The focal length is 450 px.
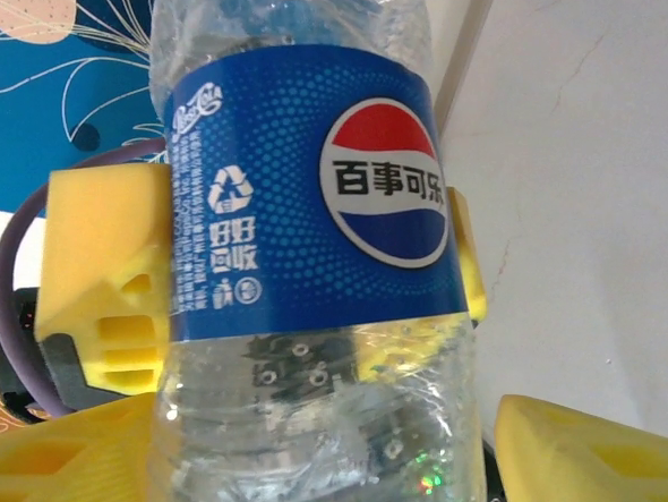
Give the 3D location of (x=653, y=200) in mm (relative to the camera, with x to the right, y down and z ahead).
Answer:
(302, -48, 418)

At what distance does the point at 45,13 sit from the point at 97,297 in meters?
0.59

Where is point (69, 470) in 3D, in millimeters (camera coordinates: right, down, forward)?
(-37, 31, 61)

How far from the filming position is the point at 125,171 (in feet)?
0.25

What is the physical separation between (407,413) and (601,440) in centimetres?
3.5

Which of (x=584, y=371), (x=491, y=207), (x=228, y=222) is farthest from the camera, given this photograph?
(x=491, y=207)

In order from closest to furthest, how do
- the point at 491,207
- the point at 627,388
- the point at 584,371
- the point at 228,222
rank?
the point at 228,222 → the point at 627,388 → the point at 584,371 → the point at 491,207

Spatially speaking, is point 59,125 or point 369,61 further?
point 59,125

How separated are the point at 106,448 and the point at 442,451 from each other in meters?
0.05

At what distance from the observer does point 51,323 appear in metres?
0.08

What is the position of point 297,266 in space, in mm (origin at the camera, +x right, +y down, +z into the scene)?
(-5, 2, 59)

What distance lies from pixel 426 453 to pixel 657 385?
0.44 meters

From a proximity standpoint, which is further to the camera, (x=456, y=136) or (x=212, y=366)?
(x=456, y=136)

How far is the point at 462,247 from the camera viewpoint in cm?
9.3

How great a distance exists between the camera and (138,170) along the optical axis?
0.07 m

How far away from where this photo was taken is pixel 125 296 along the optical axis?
0.08 metres

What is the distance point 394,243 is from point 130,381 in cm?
7.4

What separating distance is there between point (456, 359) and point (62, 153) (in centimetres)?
62.6

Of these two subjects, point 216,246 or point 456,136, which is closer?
point 216,246

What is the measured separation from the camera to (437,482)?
2.44 inches

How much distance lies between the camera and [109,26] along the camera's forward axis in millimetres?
533

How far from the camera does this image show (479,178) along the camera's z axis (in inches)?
24.25

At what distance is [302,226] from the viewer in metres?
0.06
